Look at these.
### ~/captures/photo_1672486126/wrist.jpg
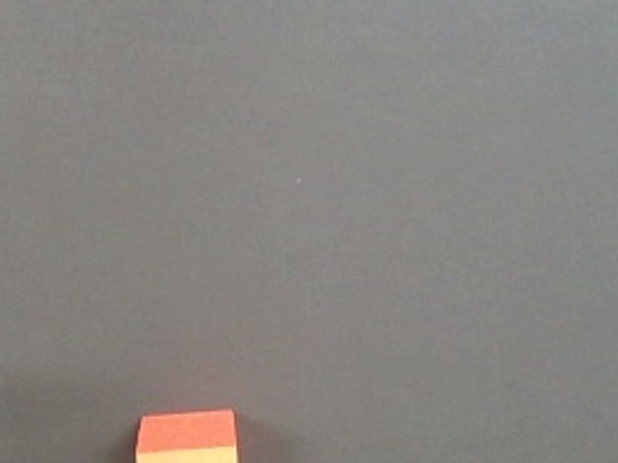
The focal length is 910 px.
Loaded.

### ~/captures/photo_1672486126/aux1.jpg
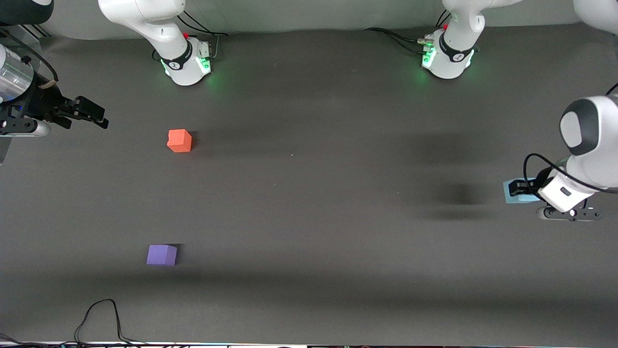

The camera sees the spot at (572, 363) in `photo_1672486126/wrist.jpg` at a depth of 615 millimetres.
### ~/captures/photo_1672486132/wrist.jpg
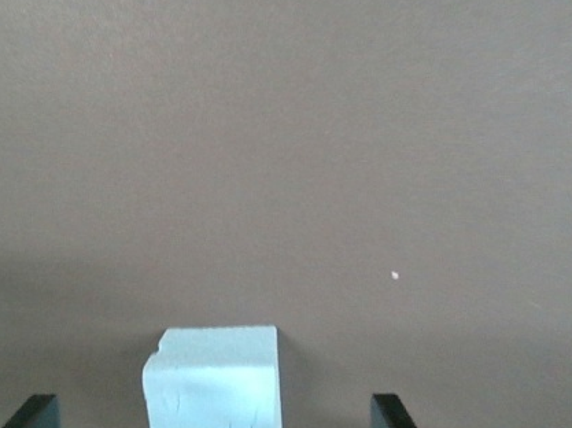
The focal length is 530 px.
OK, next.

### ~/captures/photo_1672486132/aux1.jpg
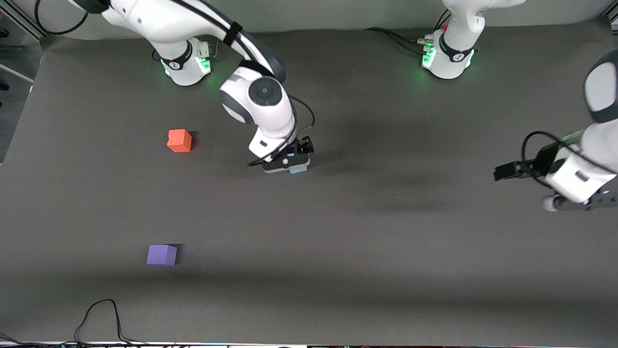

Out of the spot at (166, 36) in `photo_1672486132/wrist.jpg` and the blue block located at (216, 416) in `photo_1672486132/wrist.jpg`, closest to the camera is the blue block located at (216, 416) in `photo_1672486132/wrist.jpg`.
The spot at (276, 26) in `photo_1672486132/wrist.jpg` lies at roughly 272 millimetres from the camera.
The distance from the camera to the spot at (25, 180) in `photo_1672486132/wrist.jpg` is 274 millimetres.
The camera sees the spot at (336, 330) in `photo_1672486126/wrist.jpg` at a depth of 593 millimetres.
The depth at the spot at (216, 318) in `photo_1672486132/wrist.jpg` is 286 millimetres.
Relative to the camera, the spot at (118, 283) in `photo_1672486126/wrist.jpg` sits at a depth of 570 millimetres.
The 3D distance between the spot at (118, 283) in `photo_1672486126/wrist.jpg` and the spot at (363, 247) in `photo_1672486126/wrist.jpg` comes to 158 millimetres.
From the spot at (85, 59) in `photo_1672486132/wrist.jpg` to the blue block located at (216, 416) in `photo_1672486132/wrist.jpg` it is 189 millimetres.
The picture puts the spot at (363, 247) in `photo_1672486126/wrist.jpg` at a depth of 586 millimetres.
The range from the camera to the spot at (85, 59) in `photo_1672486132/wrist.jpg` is 269 millimetres.
